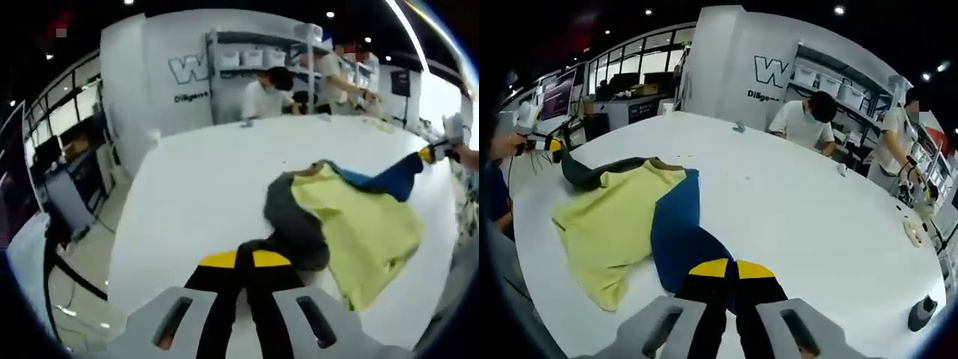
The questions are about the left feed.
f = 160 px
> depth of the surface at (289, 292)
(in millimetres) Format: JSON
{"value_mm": 57}
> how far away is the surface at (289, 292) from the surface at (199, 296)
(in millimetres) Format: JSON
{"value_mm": 40}
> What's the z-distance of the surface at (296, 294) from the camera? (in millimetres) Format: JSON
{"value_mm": 55}
